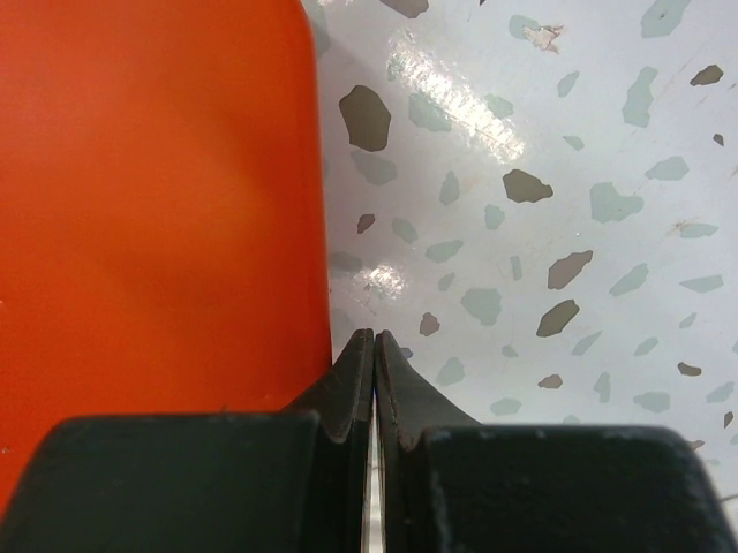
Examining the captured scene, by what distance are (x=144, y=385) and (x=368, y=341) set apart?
0.107m

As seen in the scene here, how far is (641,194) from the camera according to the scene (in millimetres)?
167

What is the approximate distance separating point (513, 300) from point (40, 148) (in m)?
0.178

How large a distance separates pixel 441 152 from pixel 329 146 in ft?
0.125

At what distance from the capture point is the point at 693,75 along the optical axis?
0.488 feet

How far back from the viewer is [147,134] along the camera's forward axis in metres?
0.149

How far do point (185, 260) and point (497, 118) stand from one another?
121 mm

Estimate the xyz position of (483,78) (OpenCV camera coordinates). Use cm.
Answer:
(3.4, -6.6, 14.5)

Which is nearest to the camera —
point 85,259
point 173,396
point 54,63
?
point 54,63

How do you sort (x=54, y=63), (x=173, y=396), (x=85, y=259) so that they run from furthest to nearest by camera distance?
(x=173, y=396) > (x=85, y=259) > (x=54, y=63)

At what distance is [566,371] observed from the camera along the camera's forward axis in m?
0.204

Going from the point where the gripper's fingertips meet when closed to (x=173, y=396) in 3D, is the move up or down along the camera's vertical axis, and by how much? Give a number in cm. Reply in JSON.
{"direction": "down", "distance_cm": 2.8}

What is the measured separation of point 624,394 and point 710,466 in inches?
3.23

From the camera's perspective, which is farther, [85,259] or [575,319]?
[575,319]

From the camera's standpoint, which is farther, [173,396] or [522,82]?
[173,396]

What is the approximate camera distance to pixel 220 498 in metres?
0.030

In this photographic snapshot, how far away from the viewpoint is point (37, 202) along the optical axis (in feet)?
0.504

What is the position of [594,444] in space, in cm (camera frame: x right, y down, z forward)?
(1.6, 1.2, 3.3)

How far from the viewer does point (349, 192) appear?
0.523 feet

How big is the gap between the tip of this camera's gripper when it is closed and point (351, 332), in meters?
0.038

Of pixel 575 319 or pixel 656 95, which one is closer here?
pixel 656 95

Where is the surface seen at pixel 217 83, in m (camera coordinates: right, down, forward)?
(-0.051, -0.064, 0.144)

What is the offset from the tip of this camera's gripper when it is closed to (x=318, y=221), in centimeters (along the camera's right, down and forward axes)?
(-2.0, -4.0, 1.5)

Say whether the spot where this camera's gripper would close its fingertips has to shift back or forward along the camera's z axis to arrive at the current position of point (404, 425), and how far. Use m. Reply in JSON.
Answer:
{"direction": "back", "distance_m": 0.077}

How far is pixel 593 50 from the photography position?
14.3 centimetres

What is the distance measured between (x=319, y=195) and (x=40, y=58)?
94mm

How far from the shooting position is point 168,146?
15.1cm
